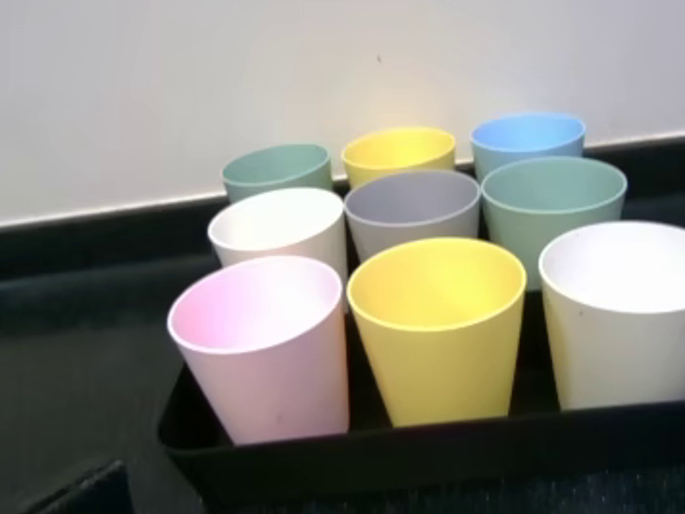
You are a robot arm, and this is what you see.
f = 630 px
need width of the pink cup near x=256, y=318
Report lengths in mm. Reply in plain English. The pink cup near x=256, y=318 is approximately 65 mm in width.
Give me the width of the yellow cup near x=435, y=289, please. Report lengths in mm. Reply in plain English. The physical width of the yellow cup near x=435, y=289 comes out to 65 mm.
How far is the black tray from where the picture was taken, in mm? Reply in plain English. The photo places the black tray at a depth of 264 mm.
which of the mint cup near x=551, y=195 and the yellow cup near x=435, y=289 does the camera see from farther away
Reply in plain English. For the mint cup near x=551, y=195 versus the yellow cup near x=435, y=289, the deeper object is the mint cup.
